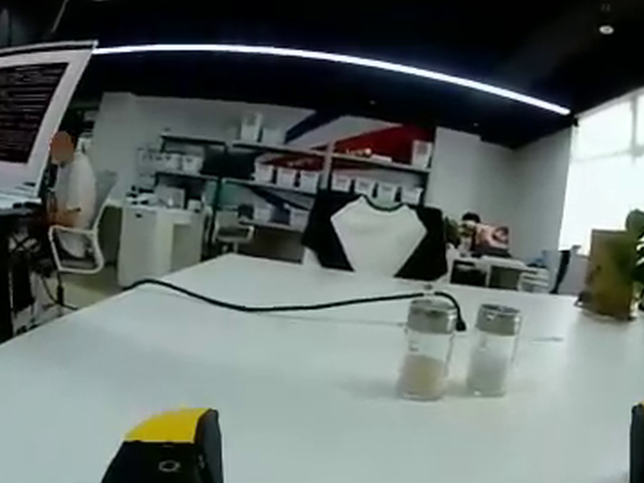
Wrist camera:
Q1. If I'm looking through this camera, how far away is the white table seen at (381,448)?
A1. 23.4 cm or so.

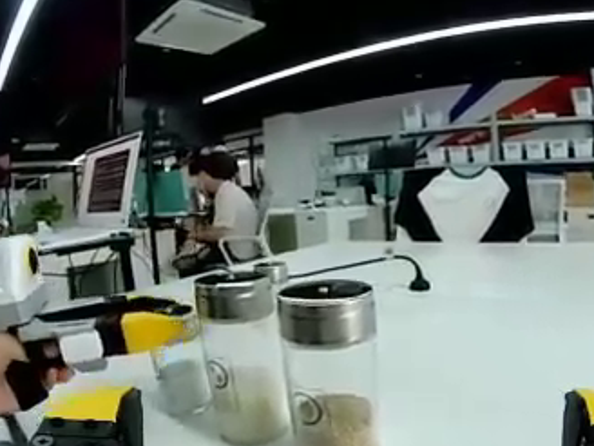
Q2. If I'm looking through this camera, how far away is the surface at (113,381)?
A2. 34.6 cm or so.

